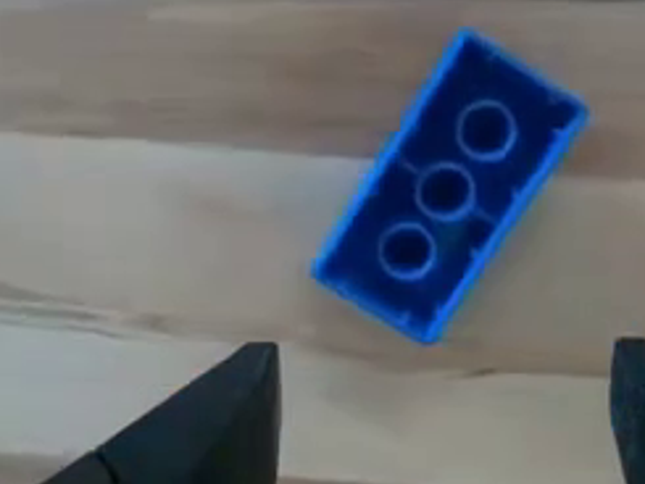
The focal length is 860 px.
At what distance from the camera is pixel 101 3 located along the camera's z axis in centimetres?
20.7

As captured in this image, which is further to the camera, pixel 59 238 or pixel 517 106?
pixel 59 238

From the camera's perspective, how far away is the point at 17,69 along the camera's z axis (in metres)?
0.213

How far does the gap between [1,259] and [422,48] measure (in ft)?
0.394

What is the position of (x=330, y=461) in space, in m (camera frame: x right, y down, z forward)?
(0.003, 0.059, 0.232)

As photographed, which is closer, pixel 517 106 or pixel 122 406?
pixel 517 106

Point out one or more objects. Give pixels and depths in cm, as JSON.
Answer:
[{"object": "blue brick", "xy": [454, 185], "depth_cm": 19.1}]

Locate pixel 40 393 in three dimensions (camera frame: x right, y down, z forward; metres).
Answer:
(-0.075, 0.040, 0.235)

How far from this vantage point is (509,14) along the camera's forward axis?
7.78 inches

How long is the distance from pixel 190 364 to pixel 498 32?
0.378ft

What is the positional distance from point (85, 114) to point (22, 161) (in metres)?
0.021

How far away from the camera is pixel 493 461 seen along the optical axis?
22.8 centimetres

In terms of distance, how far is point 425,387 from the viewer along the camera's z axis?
0.224 meters

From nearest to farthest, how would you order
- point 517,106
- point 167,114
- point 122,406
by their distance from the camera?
point 517,106 < point 167,114 < point 122,406

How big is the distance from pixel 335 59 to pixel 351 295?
0.057 m

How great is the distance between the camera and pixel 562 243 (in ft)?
0.690

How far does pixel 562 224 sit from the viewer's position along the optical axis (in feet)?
0.686

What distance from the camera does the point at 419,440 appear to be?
228 mm
